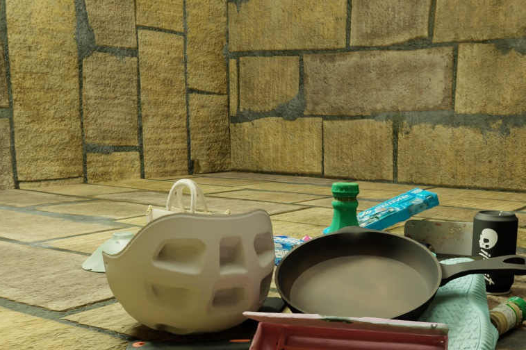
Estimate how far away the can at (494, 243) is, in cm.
117.6
